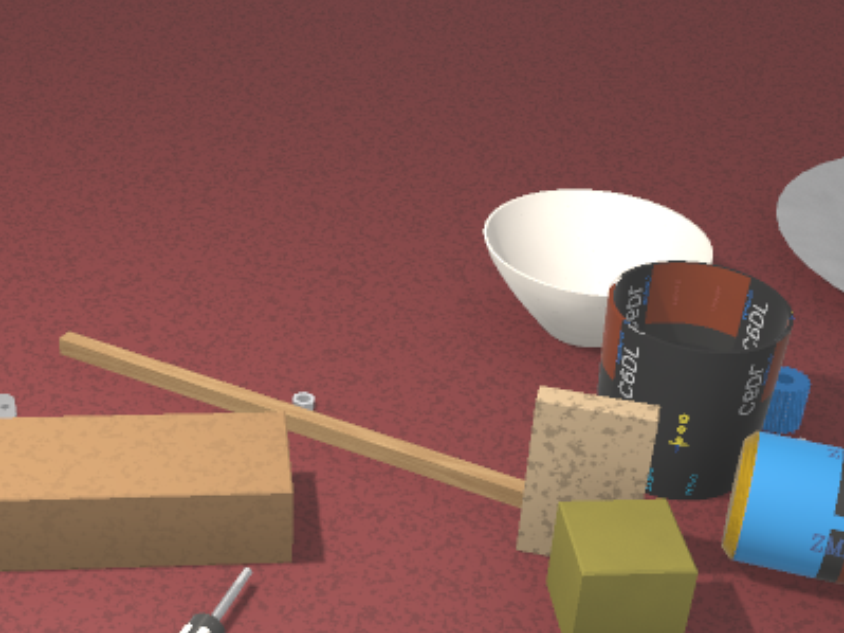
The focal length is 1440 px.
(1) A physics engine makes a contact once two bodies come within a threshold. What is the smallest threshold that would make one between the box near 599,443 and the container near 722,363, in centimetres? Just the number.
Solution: 4.1
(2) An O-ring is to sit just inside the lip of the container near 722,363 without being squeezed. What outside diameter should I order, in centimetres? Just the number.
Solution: 7.3
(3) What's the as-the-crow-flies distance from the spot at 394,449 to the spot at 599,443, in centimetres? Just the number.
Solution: 11.0
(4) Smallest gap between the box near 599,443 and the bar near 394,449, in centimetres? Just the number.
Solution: 1.7
